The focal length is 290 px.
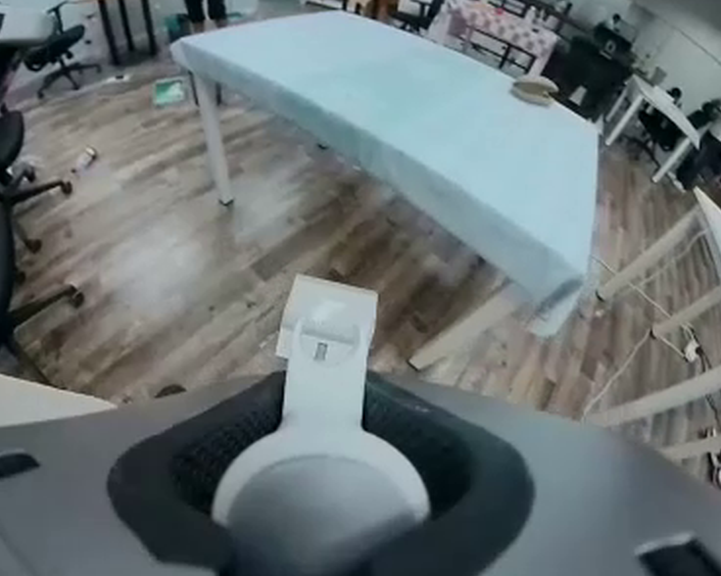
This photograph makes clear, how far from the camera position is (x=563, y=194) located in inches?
20.70

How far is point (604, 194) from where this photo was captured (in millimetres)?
1994

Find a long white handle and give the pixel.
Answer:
(322, 398)

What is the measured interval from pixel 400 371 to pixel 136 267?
1.115 m

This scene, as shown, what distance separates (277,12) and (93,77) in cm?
265.9

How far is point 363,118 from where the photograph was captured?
20.36 inches

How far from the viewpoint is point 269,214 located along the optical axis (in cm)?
128.1

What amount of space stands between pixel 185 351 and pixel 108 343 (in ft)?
0.995

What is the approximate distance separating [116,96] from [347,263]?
7.313 ft

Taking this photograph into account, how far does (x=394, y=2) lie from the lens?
2.411 m

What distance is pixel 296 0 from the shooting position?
3251 millimetres

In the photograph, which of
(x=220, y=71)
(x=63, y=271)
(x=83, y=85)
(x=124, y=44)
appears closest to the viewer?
(x=220, y=71)

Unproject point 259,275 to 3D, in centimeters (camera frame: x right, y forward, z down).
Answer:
(-39.9, 113.2, -4.3)

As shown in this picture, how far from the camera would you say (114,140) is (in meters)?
1.299

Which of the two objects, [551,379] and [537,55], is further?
[537,55]

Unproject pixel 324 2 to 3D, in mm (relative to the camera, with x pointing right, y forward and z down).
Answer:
(-461, 3230, -4333)

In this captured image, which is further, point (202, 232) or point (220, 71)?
point (202, 232)

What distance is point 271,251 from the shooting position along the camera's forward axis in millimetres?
1195
